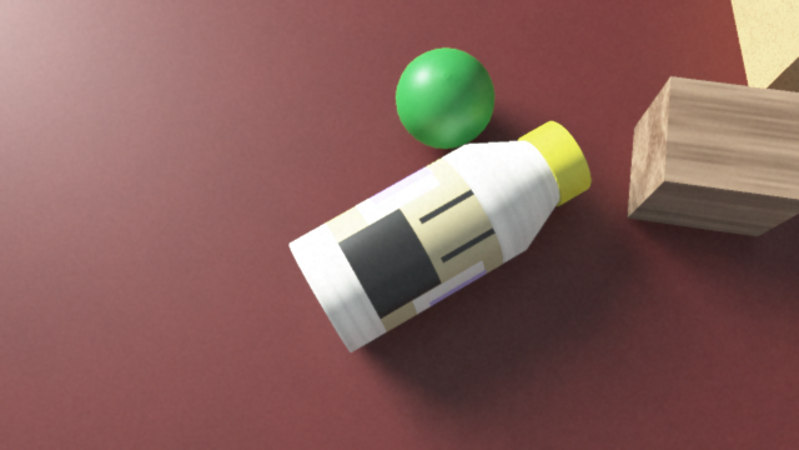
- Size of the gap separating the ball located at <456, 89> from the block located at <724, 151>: 61 mm
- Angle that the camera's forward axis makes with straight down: 16 deg
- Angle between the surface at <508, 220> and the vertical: 53 deg
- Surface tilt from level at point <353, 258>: 3 deg
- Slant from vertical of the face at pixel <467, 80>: 65 deg
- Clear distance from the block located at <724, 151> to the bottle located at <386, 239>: 21 mm
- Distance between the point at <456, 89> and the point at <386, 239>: 66 mm
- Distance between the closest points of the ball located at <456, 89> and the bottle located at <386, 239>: 4 mm
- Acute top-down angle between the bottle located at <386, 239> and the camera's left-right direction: 30 deg
